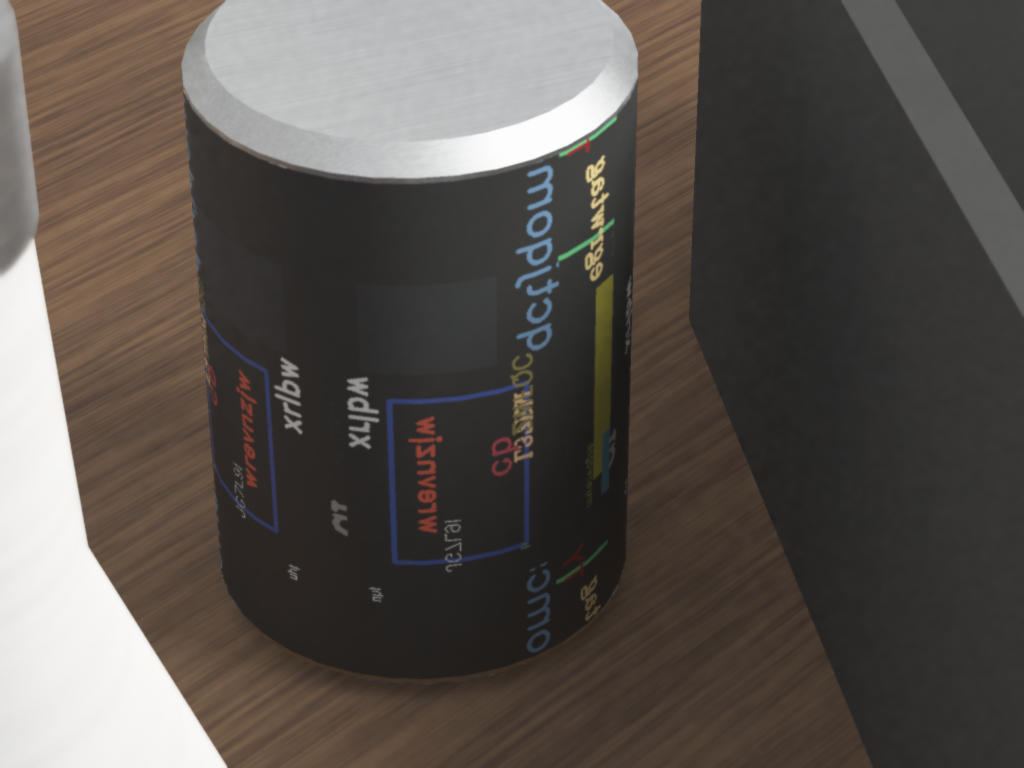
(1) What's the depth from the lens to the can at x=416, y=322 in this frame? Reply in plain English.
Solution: It's 45.7 centimetres away.
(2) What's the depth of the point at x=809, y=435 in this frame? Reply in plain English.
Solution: It's 50.7 centimetres away.
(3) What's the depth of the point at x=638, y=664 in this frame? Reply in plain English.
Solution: It's 51.1 centimetres away.
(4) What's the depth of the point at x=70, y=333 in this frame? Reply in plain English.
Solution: It's 59.4 centimetres away.
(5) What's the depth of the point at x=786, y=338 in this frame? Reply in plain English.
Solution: It's 51.6 centimetres away.
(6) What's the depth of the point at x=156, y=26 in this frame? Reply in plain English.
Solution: It's 70.0 centimetres away.
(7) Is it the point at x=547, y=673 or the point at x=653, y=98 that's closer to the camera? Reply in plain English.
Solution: The point at x=547, y=673, by the look of it.
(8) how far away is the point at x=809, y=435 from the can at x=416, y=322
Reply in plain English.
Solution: approx 8.6 centimetres
